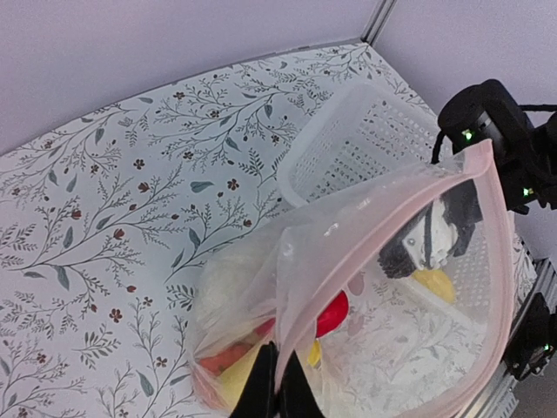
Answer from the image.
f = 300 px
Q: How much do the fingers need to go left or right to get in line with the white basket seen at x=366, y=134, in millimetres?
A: right by 151 mm
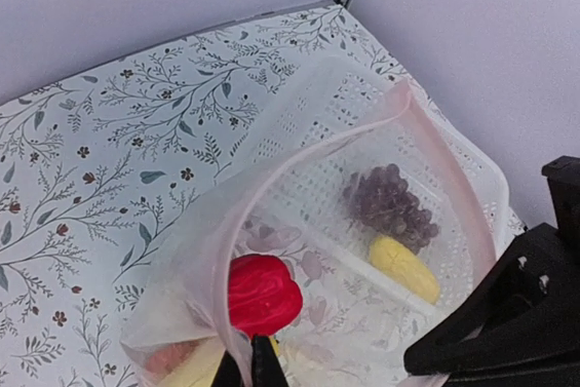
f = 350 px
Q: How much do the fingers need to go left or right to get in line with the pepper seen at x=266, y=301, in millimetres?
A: right by 13 mm
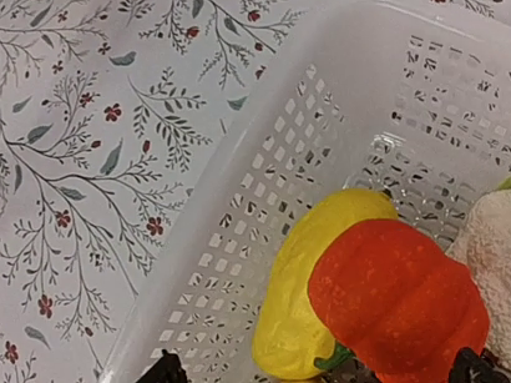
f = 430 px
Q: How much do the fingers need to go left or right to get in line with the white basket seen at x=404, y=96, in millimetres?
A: right by 55 mm
